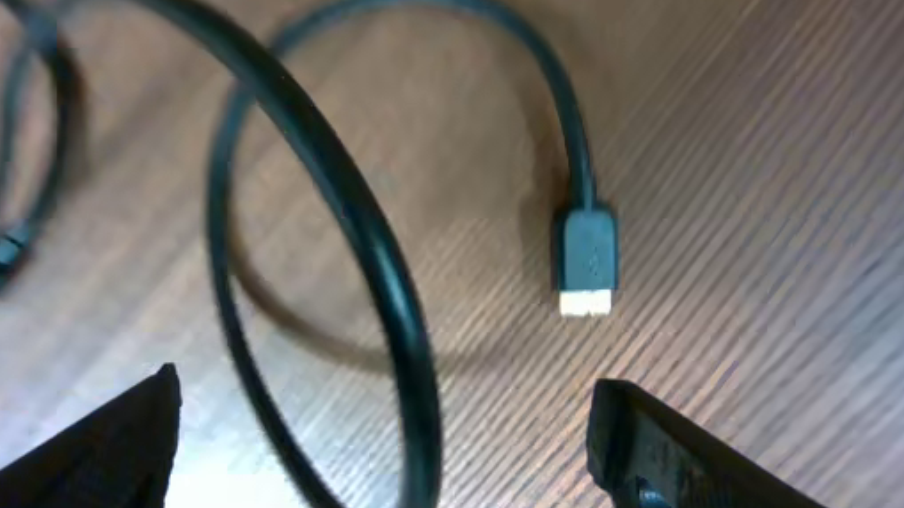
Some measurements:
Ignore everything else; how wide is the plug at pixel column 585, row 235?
approximately 15 mm
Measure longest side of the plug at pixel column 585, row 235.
approximately 27 mm
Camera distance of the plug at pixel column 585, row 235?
approximately 140 mm
